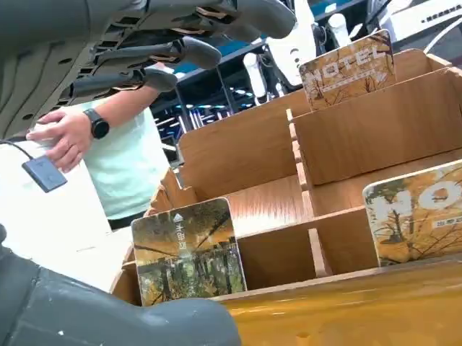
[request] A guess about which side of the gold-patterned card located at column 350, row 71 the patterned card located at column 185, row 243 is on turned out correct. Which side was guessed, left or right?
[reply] Left.
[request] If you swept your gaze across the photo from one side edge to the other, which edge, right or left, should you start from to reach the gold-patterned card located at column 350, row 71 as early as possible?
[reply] Right.
